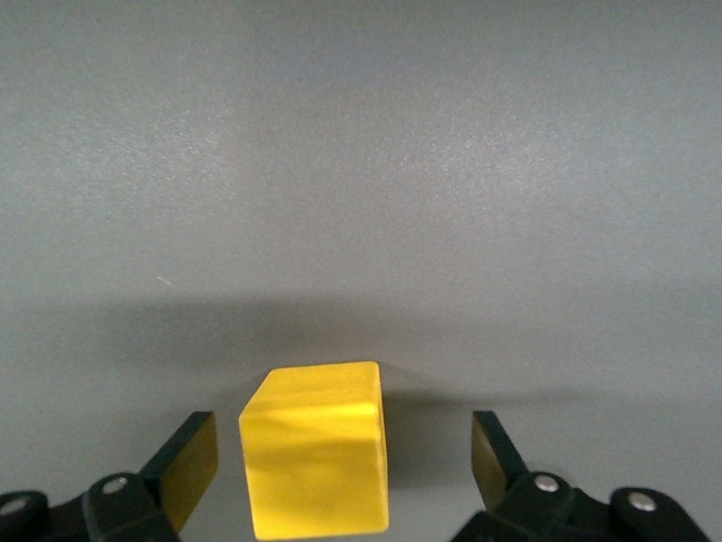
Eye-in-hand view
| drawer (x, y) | not in the image |
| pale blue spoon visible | no |
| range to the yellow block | 5.7 inches |
